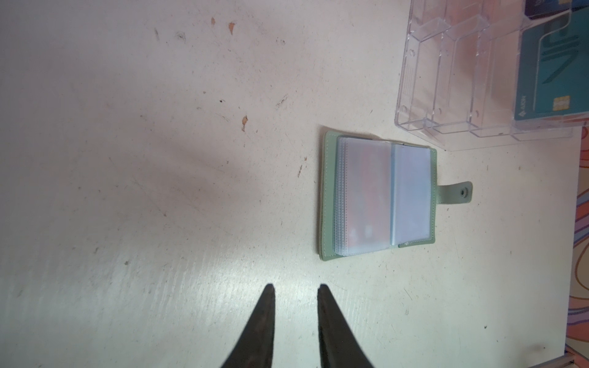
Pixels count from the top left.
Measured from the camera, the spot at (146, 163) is 0.127 metres away.
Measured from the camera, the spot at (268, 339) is 0.075 metres away.
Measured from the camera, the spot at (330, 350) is 0.064 metres away.
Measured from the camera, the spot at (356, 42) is 0.198 metres away.
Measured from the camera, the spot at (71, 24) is 0.113 metres away.
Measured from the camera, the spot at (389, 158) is 0.200 metres away.
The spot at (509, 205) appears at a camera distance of 0.338 metres.
